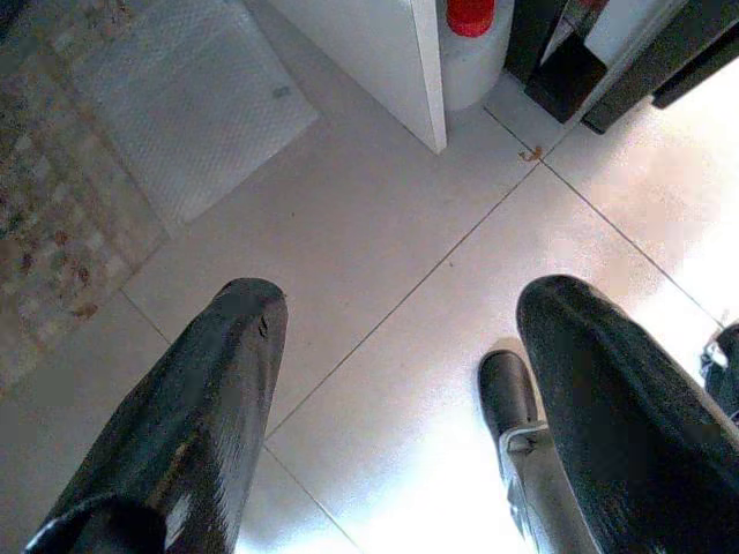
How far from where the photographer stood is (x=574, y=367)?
80mm

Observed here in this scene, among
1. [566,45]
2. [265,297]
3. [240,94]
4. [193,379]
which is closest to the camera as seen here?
[193,379]

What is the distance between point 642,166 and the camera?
24.31 inches

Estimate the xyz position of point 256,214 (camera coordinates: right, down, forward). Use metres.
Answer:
(-0.174, -0.094, 0.707)

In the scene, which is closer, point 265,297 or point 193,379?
point 193,379

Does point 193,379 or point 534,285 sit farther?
point 534,285

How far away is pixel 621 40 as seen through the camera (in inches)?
16.74

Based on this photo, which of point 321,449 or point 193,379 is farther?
point 321,449

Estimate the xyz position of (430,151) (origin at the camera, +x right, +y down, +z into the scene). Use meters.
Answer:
(0.079, -0.175, 0.659)

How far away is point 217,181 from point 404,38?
469mm

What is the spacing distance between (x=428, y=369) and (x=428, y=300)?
9.6 centimetres

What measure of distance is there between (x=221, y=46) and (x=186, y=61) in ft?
0.20

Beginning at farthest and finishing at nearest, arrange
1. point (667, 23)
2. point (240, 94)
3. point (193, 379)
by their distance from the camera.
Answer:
point (240, 94), point (667, 23), point (193, 379)

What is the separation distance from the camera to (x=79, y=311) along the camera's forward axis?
0.78m

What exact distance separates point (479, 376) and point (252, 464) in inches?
23.25

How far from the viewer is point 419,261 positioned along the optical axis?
0.66 meters

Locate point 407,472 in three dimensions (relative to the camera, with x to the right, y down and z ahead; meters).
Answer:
(0.047, 0.274, 0.659)

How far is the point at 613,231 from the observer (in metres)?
0.62

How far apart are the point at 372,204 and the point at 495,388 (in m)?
0.30

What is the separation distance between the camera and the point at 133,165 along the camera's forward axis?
75.1cm

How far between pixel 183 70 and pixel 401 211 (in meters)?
0.41

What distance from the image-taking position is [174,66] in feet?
2.40

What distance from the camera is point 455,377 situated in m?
0.65
